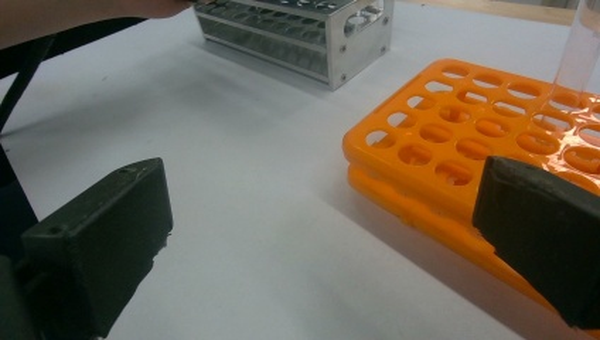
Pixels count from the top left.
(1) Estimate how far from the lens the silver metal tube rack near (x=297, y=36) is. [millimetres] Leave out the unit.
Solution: 308
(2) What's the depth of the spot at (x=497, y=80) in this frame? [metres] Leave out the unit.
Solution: 0.208
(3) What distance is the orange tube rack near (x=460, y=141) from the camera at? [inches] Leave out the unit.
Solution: 6.8
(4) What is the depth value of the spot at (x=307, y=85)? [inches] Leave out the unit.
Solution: 12.7
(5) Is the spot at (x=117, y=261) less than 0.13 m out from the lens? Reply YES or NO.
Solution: YES.
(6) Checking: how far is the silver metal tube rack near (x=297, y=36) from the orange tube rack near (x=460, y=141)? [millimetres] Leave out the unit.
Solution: 202
